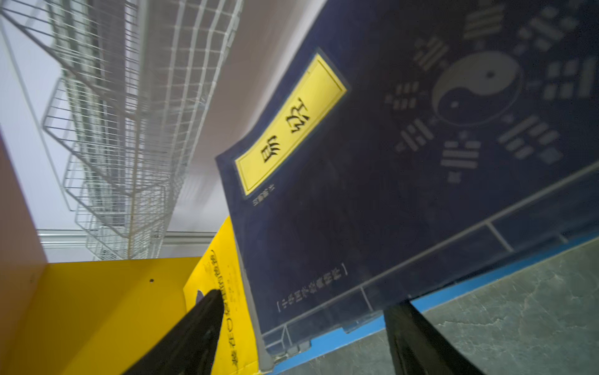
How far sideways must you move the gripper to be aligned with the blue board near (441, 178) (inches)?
2.1 in to the right.
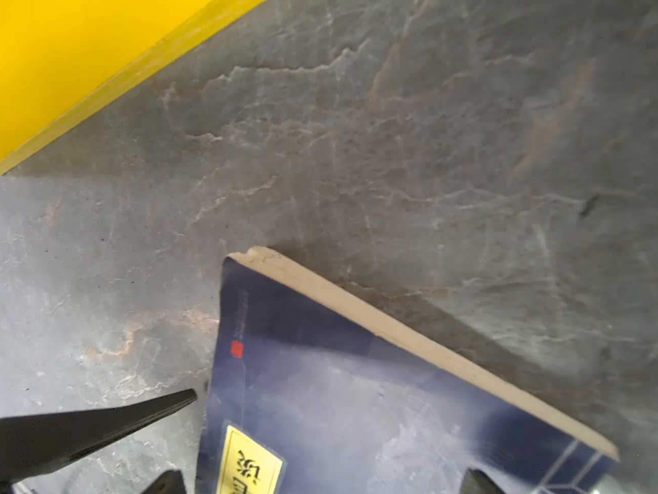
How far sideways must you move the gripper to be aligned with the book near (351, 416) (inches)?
0.5 in to the right.
